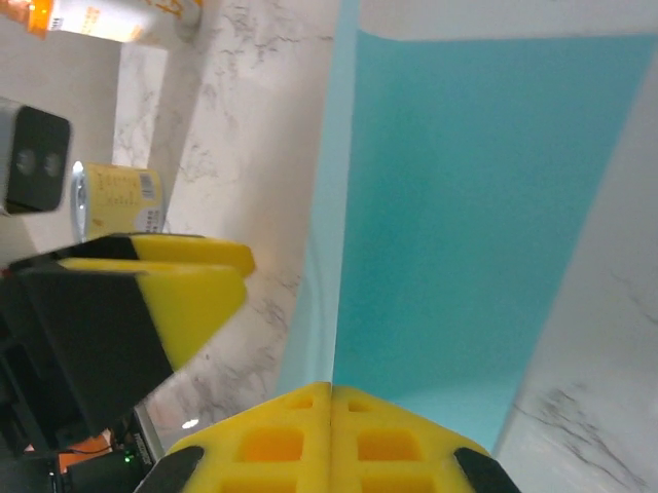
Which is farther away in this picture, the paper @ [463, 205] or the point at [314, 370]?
point at [314, 370]
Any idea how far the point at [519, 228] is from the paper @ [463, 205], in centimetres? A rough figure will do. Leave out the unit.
2
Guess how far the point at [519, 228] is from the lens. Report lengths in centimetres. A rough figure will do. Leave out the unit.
12
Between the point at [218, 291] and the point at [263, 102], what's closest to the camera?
point at [218, 291]
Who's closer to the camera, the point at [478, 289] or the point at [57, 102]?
point at [478, 289]
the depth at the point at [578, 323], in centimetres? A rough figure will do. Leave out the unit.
11
